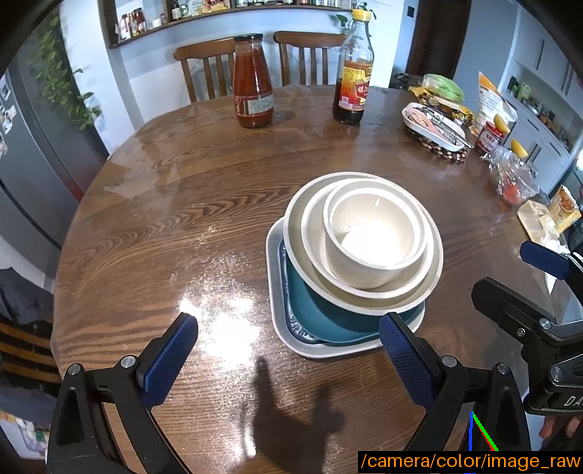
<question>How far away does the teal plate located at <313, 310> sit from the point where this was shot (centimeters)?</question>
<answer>Somewhere near 19.3 cm.</answer>
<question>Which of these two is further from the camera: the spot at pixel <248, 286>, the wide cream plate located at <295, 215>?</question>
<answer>The spot at pixel <248, 286>.</answer>
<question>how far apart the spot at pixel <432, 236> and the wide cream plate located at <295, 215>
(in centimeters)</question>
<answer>They're about 12.2 cm apart.</answer>
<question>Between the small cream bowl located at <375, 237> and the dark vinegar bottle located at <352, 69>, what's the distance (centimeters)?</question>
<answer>About 30.6 cm apart.</answer>
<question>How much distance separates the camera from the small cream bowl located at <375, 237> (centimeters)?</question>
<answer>Maybe 20.5 cm.</answer>
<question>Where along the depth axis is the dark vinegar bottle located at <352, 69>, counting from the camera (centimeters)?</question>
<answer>I'd say 28.3 cm.</answer>
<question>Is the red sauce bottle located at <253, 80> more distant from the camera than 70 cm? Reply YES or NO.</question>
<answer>NO.</answer>
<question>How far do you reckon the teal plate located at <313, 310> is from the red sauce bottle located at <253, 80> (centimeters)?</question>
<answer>About 36.1 cm apart.</answer>
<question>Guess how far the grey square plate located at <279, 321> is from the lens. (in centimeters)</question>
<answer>The grey square plate located at <279, 321> sits about 18.0 cm away.</answer>
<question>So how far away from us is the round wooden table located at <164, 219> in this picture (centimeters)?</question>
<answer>It's 26.8 cm away.</answer>
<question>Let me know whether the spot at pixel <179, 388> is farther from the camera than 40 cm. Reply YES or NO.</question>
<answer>NO.</answer>
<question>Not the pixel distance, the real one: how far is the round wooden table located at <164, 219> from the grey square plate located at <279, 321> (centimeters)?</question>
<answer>About 20.8 cm.</answer>
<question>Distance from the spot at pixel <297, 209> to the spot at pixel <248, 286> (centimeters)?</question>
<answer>Close to 9.3 cm.</answer>
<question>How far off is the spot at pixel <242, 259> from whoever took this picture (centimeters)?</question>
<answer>23.9 cm from the camera.</answer>
